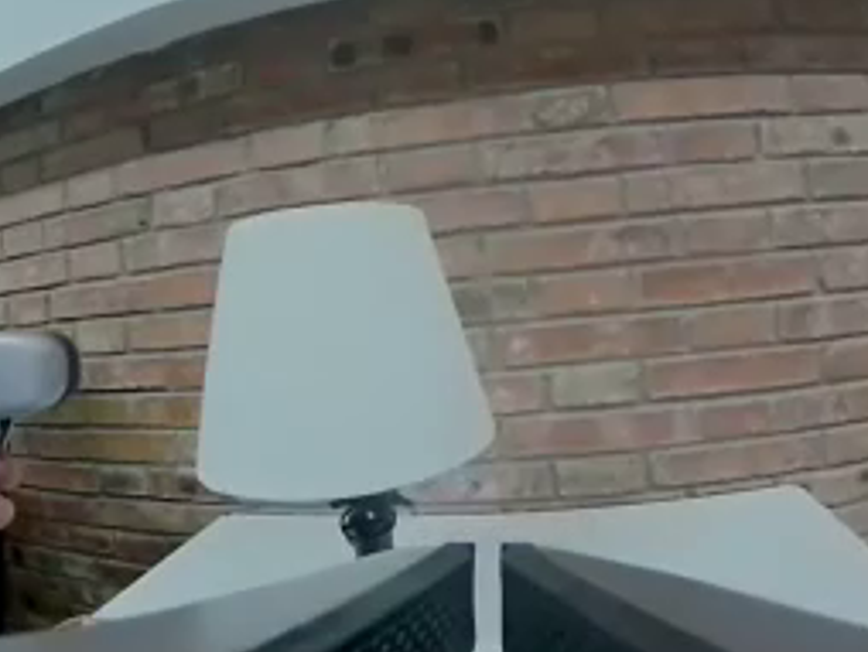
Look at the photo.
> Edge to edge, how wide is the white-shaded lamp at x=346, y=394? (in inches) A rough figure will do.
7 inches
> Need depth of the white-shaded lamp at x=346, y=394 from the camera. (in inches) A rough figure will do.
11 inches
